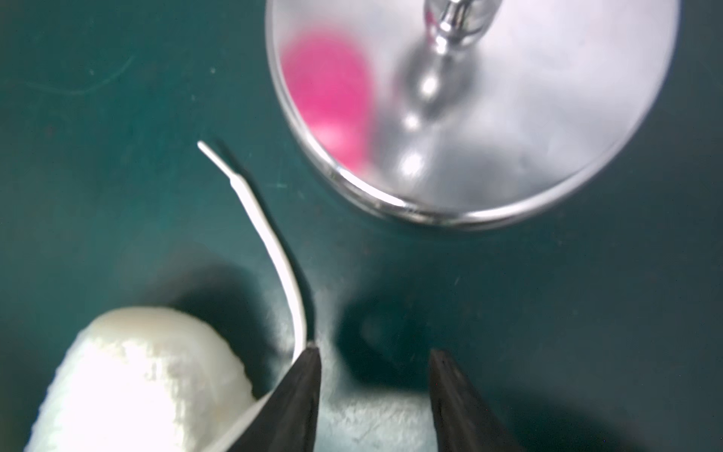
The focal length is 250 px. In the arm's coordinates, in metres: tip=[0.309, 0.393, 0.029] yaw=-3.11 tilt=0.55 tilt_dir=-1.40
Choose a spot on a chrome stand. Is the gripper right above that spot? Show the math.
Chrome stand: at (469, 117)
Going straight down, the gripper lands at: (371, 349)
Error right in the image ≈ 0.038 m
Error up in the image ≈ 0.088 m
Image right, in the arm's axes = (cos(yaw), sin(yaw)) = (cos(-3.11), sin(-3.11)) = (-1.000, -0.032)
Image up, in the arm's axes = (-sin(yaw), cos(yaw)) = (0.032, -1.000)
Move = error right * image right + error up * image up = 0.038 * (-1.000, -0.032) + 0.088 * (0.032, -1.000) = (-0.035, -0.089) m
Target = tip + move = (0.309, 0.393) + (-0.035, -0.089) = (0.274, 0.304) m
Length of the move = sqrt((-0.035)^2 + (-0.089)^2) = 0.096 m
Lined up (within 0.02 m)? 0.096 >= 0.02, so no
